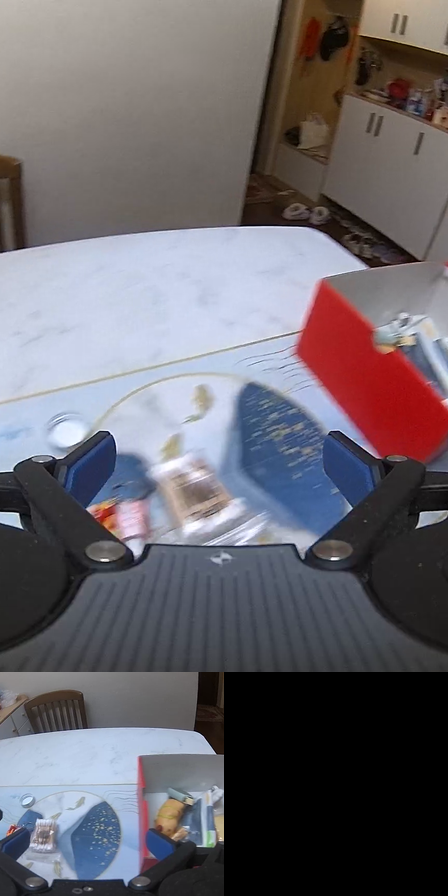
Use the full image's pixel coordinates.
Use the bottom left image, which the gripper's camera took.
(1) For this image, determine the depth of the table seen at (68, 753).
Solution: 575 millimeters.
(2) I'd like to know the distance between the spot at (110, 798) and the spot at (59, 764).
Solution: 214 millimeters.
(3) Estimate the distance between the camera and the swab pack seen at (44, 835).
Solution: 335 millimeters.
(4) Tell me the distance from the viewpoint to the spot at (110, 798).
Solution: 426 millimeters.
